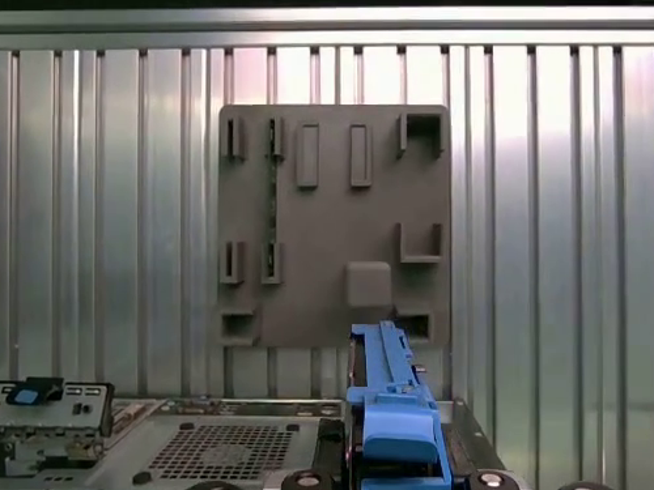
distance from camera to the point at (229, 396)? A rough figure will do. -> About 48 centimetres
Does the camera see the point at (640, 0) at a greater distance than the grey fixture plate at (332, 234)? Yes or no? -> Yes
Let me check the distance from the slatted table at (593, 234) to the point at (140, 25). A rough figure will do. -> About 46 centimetres
I need to know which is nearer the camera, the point at (39, 461) or the point at (170, 214). -> The point at (39, 461)
How far into the scene is the slatted table at (593, 234), counting from the camera? A rough figure will do. -> About 46 centimetres
The grey fixture plate at (332, 234) from the point at (229, 396), distance? A rough figure will do. -> About 18 centimetres
